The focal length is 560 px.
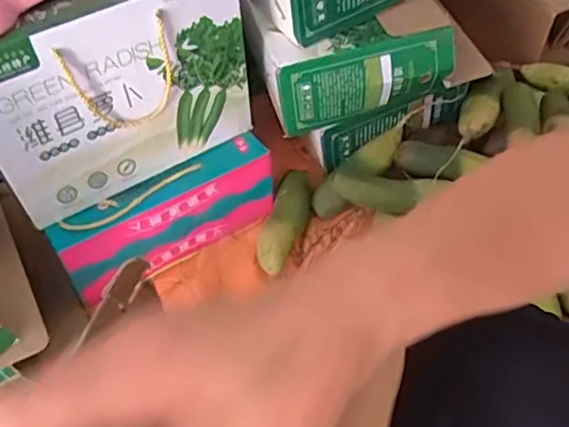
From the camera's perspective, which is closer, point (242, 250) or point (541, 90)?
point (242, 250)

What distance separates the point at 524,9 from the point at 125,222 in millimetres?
907

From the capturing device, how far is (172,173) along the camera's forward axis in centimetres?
82.8

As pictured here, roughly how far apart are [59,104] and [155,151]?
160 millimetres

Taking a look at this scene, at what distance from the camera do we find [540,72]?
1.061 m

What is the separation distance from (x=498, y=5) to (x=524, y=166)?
3.552ft

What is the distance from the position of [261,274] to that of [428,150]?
333 millimetres

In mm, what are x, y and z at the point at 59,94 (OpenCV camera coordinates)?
(-264, -139, 663)

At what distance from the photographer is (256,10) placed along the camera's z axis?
33.99 inches

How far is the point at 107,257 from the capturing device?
0.791 m

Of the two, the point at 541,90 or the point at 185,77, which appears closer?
the point at 185,77

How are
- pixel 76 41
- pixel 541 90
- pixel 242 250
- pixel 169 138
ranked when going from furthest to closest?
pixel 541 90, pixel 242 250, pixel 169 138, pixel 76 41

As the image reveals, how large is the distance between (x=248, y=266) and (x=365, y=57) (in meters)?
0.355

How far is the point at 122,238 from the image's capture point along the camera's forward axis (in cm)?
79.5

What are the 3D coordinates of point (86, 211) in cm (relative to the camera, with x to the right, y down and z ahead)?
(-27.6, -0.3, 78.6)

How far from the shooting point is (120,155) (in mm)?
776

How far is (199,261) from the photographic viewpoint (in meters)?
0.893

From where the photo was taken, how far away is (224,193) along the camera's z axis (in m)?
0.852

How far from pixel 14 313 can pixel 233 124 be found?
0.399 meters

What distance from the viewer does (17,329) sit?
0.668m

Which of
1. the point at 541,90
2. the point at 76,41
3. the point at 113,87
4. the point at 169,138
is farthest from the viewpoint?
the point at 541,90

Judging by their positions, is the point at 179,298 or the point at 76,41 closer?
the point at 76,41

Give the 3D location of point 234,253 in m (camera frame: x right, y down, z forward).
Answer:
(-0.079, 0.062, 0.877)
